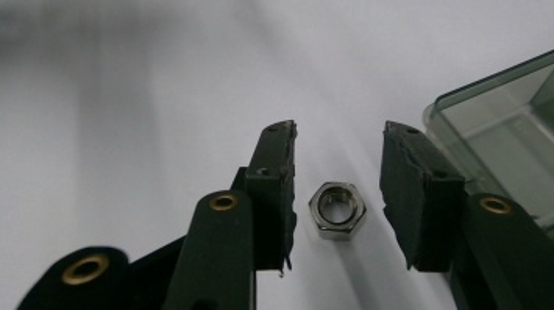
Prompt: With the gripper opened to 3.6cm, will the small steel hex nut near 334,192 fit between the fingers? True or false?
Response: true

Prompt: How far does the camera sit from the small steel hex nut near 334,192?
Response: It's 13.9cm away.

